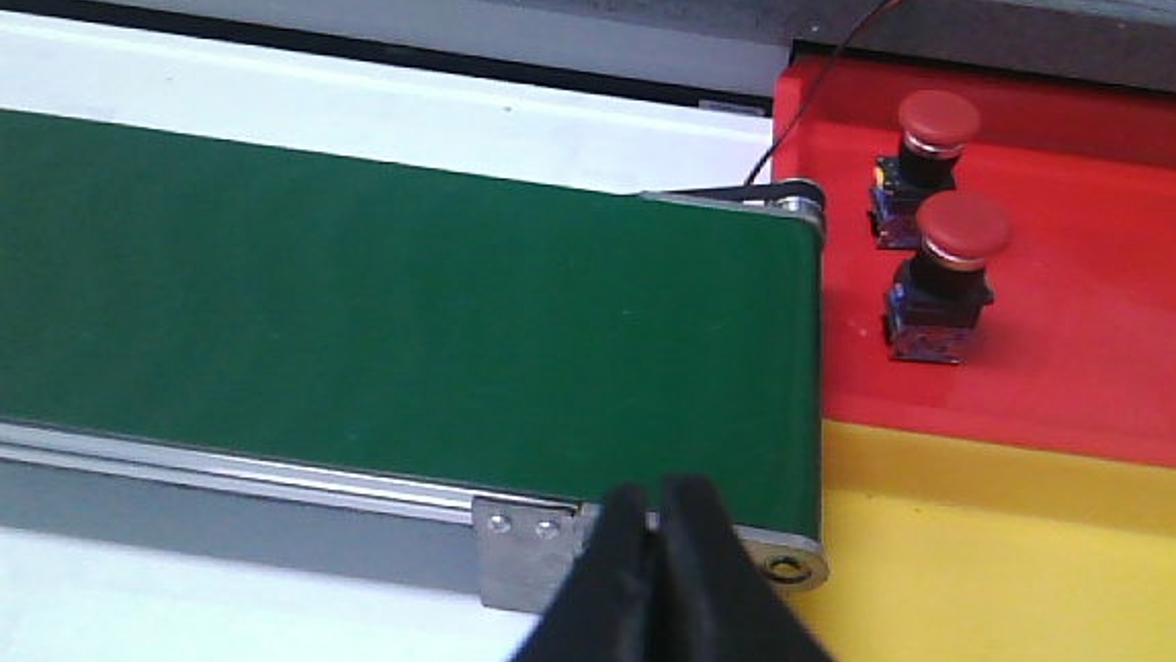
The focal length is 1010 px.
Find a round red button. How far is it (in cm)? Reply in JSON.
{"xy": [935, 115], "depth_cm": 46.5}
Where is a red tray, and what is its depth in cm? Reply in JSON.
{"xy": [1144, 335], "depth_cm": 48.2}
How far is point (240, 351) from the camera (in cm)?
35.1
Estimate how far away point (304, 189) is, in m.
0.409
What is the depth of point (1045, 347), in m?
0.473
